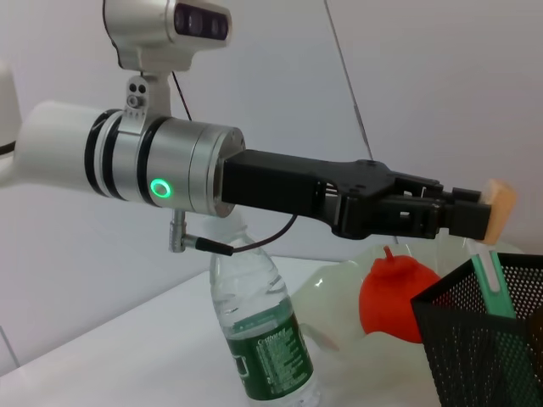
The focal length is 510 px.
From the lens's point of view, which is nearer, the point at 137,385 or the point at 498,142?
the point at 498,142

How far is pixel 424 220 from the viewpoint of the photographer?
27.3 cm

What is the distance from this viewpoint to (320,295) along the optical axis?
53.7 centimetres

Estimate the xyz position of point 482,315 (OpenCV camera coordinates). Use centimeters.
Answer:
(10.2, 5.5, 25.8)

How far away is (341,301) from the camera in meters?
0.54

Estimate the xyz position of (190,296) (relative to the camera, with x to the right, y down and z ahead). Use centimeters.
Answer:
(-13.9, 14.7, 82.7)

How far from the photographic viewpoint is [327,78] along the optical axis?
2.049 ft

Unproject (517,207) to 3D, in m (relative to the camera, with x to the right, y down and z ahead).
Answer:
(0.229, 0.002, 0.496)

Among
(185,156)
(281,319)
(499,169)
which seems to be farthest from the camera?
(499,169)

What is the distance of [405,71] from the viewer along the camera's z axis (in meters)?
0.53

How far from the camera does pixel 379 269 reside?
1.576ft

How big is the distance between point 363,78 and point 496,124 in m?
0.16

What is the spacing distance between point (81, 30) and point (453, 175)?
62.0 centimetres

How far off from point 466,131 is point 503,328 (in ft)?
0.98

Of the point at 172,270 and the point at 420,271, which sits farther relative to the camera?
the point at 172,270

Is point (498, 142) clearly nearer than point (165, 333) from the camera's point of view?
Yes

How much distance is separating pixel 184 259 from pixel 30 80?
0.38m

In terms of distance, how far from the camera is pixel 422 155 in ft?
1.83

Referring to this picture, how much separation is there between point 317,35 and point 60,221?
1.618 feet

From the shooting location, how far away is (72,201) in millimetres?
821

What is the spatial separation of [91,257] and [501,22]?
677 millimetres

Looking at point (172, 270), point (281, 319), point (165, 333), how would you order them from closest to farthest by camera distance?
point (281, 319)
point (165, 333)
point (172, 270)

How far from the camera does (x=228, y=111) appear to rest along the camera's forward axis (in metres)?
0.82
